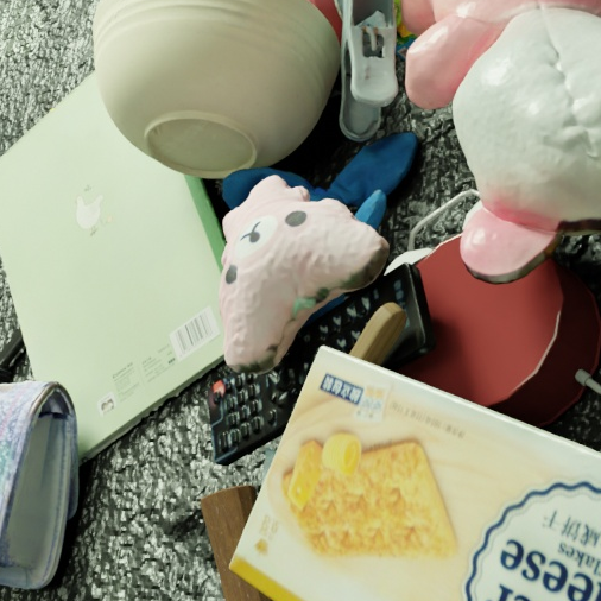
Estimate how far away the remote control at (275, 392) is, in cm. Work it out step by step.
Edge pixels: (209, 422), (426, 300)
Real span across the line of sight ≈ 12.5 cm
Span in pixels = √((426 - 209)² + (422 - 300)²) = 249 px
Focal length ≈ 1090 px
Depth = focal length × real span / span in pixels = 1090 × 12.5 / 249 = 54.7 cm
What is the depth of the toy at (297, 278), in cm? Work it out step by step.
Edge pixels: (224, 361), (376, 230)
Real span across the line of sight ≈ 10.0 cm
Span in pixels = √((376 - 224)² + (361 - 230)²) = 201 px
Depth = focal length × real span / span in pixels = 1090 × 10.0 / 201 = 54.2 cm
